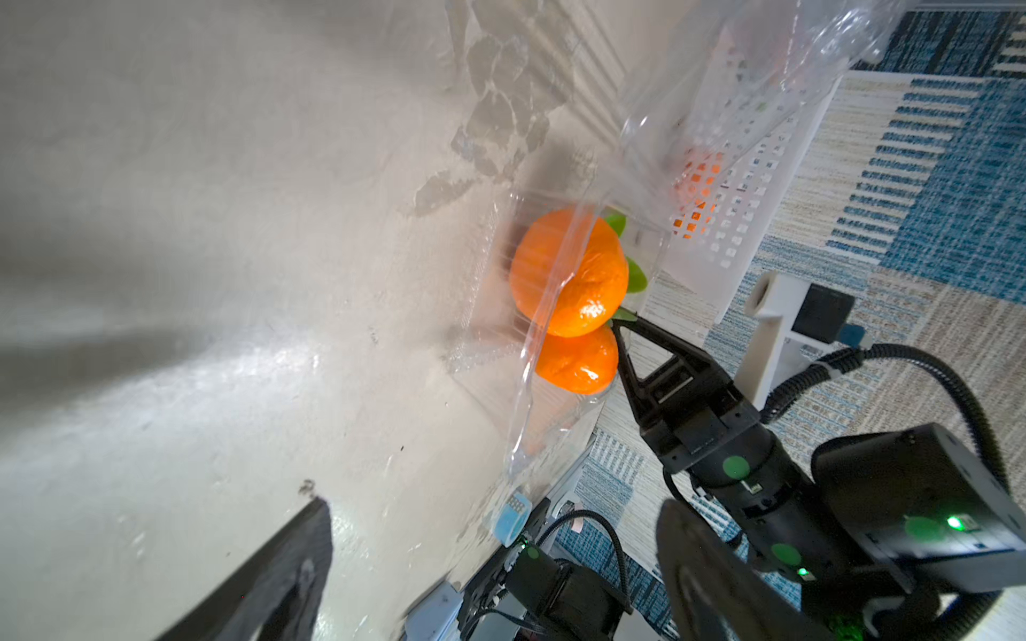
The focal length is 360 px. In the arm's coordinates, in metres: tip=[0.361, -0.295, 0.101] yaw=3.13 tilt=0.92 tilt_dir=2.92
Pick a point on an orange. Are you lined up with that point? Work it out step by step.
Orange: pixel (593, 295)
Going straight down, the gripper lands at: (329, 373)
Error right in the image ≈ 0.114 m
Error up in the image ≈ -0.006 m (measured in the arm's xy plane; from this camera angle, the point appears above the landing spot)
Image right, in the arm's axes = (cos(yaw), sin(yaw)) = (cos(3.13), sin(3.13)) = (-1.000, 0.012)
Image up, in the arm's axes = (-sin(yaw), cos(yaw)) = (-0.012, -1.000)
Move = error right × image right + error up × image up = 0.114 × (-1.000, 0.012) + (-0.006) × (-0.012, -1.000) = (-0.114, 0.007) m
New position = tip + move = (0.361, -0.295) + (-0.114, 0.007) = (0.247, -0.288) m
Distance to move = √((-0.114)² + 0.007²) = 0.114 m
Lined up (within 0.02 m)? 0.114 ≥ 0.02, so no
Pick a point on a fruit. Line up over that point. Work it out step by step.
Fruit: pixel (578, 361)
Going straight down, the gripper lands at: (329, 373)
Error right in the image ≈ 0.113 m
Error up in the image ≈ -0.050 m (measured in the arm's xy plane; from this camera angle, the point appears above the landing spot)
Image right, in the arm's axes = (cos(yaw), sin(yaw)) = (cos(3.13), sin(3.13)) = (-1.000, 0.012)
Image up, in the arm's axes = (-sin(yaw), cos(yaw)) = (-0.012, -1.000)
Move = error right × image right + error up × image up = 0.113 × (-1.000, 0.012) + (-0.050) × (-0.012, -1.000) = (-0.112, 0.051) m
New position = tip + move = (0.361, -0.295) + (-0.112, 0.051) = (0.249, -0.244) m
Distance to move = √((-0.112)² + 0.051²) = 0.123 m
Lined up to begin with (within 0.02 m)? 0.123 ≥ 0.02, so no
